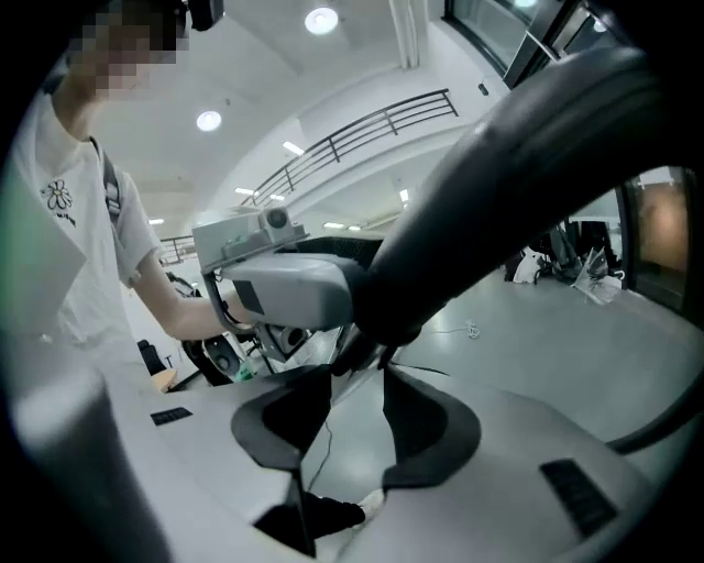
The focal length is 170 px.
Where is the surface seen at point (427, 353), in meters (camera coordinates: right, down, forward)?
(0.643, 0.620, 1.388)

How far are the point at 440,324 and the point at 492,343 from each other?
0.63 m

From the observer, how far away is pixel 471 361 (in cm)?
107.5

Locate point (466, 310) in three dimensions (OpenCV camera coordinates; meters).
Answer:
(1.309, 0.299, 1.757)

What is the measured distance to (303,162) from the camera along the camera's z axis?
10.622 ft

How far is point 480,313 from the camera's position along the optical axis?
1.58 m

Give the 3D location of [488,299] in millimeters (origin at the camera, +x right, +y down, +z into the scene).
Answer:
(1653, 177, 1757)

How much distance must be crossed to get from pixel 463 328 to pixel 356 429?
1337 mm

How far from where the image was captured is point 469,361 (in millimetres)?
1088

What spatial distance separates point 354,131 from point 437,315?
3.83 metres

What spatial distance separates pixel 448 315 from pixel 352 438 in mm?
1627

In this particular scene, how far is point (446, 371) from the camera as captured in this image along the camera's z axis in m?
1.11

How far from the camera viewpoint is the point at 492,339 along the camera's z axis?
3.836 ft

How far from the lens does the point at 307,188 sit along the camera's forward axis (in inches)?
124.98

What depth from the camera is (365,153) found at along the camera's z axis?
264.7 centimetres

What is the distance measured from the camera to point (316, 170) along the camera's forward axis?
328.1 cm
